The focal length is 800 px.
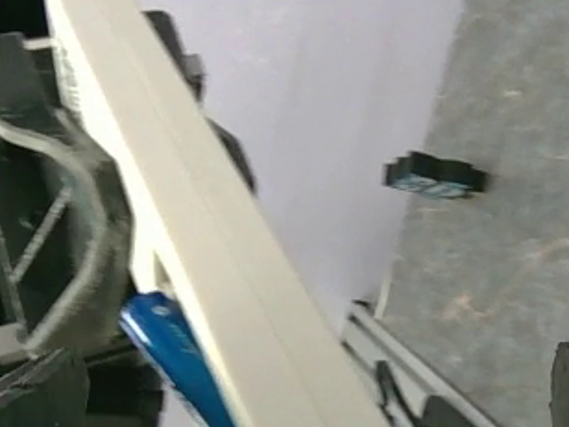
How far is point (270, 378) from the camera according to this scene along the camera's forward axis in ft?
0.402

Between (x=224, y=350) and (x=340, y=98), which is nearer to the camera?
(x=224, y=350)

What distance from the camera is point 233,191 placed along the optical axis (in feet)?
0.497

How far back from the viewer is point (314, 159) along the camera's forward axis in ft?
2.518

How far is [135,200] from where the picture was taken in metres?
0.159

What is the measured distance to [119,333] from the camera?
0.676ft

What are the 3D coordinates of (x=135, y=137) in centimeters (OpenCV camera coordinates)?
(-2.9, -1.5, 16.1)

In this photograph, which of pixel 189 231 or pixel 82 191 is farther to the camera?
pixel 82 191

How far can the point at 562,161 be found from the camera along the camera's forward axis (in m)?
0.533

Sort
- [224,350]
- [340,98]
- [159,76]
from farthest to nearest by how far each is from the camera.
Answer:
[340,98]
[159,76]
[224,350]

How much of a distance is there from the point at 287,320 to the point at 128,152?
1.98 inches

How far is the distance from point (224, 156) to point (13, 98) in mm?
96

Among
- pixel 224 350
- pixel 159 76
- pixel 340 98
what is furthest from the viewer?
pixel 340 98

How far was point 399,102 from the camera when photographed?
77.3 centimetres

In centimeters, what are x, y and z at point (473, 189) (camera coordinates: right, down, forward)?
(14.9, -1.8, 62.3)

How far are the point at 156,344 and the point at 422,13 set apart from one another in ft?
2.190

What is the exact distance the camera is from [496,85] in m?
0.639

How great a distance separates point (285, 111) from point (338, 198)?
3.89 inches

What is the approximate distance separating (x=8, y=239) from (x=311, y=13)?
1.827ft

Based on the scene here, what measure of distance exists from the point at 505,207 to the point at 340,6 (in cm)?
26.8

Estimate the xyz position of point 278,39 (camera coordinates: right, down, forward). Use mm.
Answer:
(-5, -156, 739)

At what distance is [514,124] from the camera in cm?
60.2

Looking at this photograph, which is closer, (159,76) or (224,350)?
(224,350)
